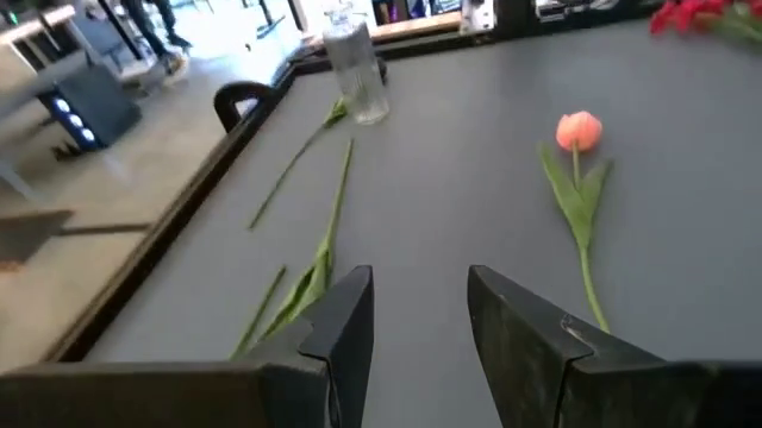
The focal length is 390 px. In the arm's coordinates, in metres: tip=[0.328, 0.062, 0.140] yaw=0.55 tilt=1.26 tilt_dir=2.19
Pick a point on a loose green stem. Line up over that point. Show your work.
Loose green stem: pixel (289, 170)
Going straight down, the gripper lands: below the picture
Error right in the picture ≈ -0.153 m
Error up in the picture ≈ 0.313 m
Picture right, in the arm's axes = (cos(yaw), sin(yaw)) = (cos(0.55), sin(0.55)) = (0.853, 0.523)
Picture up, in the arm's axes = (-sin(yaw), cos(yaw)) = (-0.523, 0.853)
Move = error right * picture right + error up * picture up = -0.153 * (0.853, 0.523) + 0.313 * (-0.523, 0.853) = (-0.294, 0.187) m
New position = tip + move = (0.328, 0.062) + (-0.294, 0.187) = (0.034, 0.249) m
Length of the move = sqrt((-0.294)^2 + 0.187^2) = 0.348 m
Already lined up (within 0.02 m)? 0.348 >= 0.02, so no
